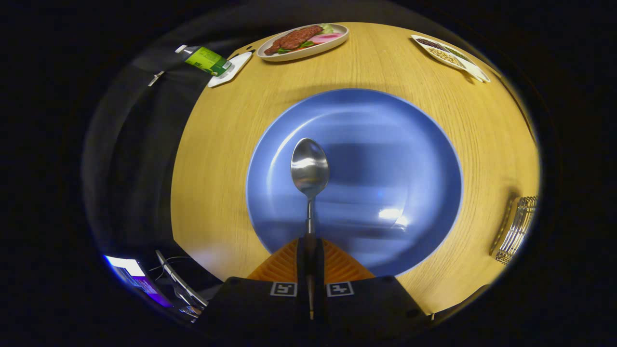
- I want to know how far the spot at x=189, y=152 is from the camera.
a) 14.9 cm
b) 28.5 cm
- b)
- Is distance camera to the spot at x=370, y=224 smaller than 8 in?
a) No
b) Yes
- b)
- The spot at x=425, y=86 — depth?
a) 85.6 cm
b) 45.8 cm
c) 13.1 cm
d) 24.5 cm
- c)
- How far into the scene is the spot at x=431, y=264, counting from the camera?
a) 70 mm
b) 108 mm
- b)
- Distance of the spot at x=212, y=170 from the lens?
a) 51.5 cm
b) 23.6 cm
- b)
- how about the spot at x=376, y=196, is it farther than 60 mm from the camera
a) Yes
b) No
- a)
